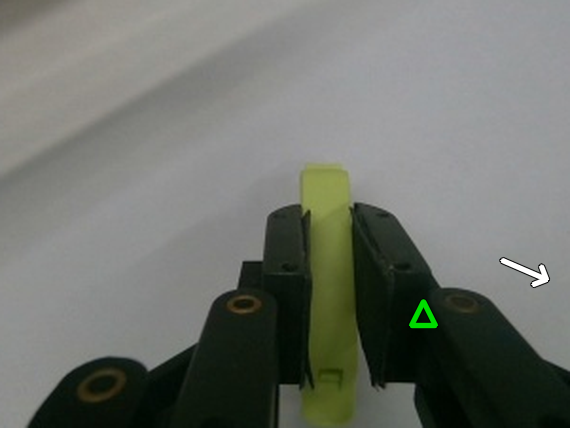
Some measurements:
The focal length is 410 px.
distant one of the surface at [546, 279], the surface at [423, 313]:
The surface at [546, 279]
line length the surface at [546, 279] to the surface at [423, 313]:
8 cm
